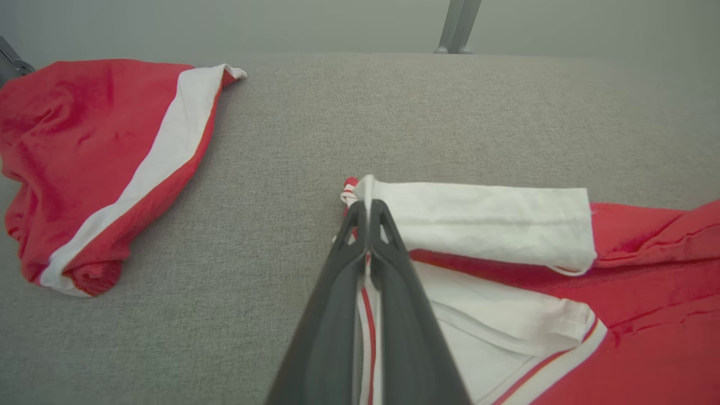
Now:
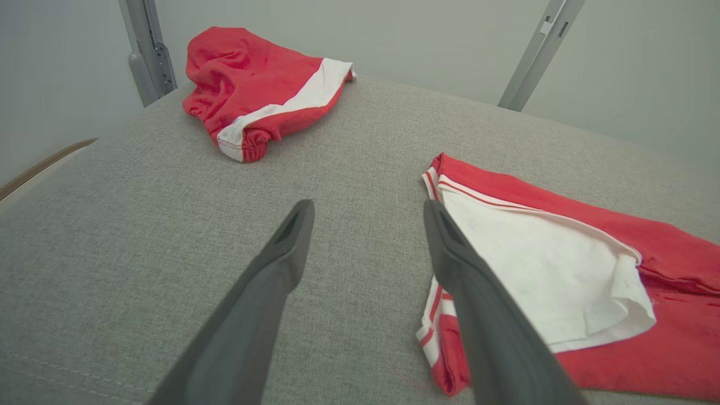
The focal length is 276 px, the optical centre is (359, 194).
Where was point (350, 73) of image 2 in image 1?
[227, 78]
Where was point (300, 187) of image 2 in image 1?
[174, 314]
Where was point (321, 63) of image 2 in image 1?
[177, 83]
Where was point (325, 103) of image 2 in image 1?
[191, 155]
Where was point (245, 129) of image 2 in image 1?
[66, 272]
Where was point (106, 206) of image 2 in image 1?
out of view
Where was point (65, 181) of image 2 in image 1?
out of view
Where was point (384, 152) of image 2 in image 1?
[284, 207]
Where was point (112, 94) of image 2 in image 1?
out of view
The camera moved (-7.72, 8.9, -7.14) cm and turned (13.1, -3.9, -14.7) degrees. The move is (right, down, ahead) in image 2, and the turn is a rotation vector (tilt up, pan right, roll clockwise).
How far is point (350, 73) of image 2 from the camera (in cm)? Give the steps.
In image 1: (227, 78)
Lens distortion: small
Corrected for the turn = (227, 78) rotated by (-13.1, 3.9, 14.7) degrees = (281, 124)
Disparity in x = 281 − 350 = -69 px
Pixels from centre = 281 − 359 = -78 px
Depth = (focal length × move right − pixels from centre × move ahead) ÷ disparity = (276 × (-7.72) − (-78) × (-7.14)) ÷ (-69) = (-2130.72 − 556.92) ÷ (-69) = -2687.64 ÷ (-69) = 39.0 cm
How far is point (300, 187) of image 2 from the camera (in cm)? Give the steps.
In image 1: (174, 314)
Lens distortion: small
Corrected for the turn = (174, 314) rotated by (-13.1, 3.9, 14.7) degrees = (148, 334)
Disparity in x = 148 − 300 = -152 px
Pixels from centre = 148 − 359 = -211 px
Depth = (focal length × move right − pixels from centre × move ahead) ÷ disparity = (276 × (-7.72) − (-211) × (-7.14)) ÷ (-152) = (-2130.72 − 1506.54) ÷ (-152) = -3637.26 ÷ (-152) = 23.9 cm
